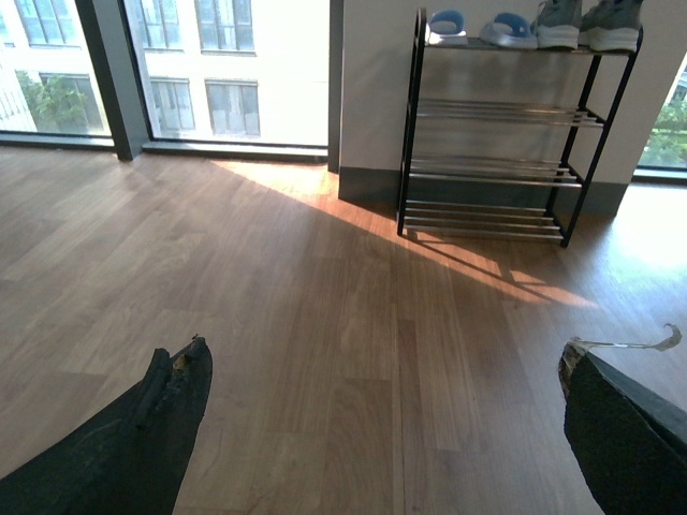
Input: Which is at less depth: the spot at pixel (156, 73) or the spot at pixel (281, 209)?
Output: spot at pixel (281, 209)
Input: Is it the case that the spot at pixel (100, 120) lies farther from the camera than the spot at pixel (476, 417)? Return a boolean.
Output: True
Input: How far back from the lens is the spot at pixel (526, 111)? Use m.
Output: 1.15
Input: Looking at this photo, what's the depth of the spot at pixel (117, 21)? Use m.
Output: 1.44
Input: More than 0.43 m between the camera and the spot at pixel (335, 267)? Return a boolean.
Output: True
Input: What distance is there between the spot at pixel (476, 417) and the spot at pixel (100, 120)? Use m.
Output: 1.75
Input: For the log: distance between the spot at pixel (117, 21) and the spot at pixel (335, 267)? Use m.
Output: 1.19
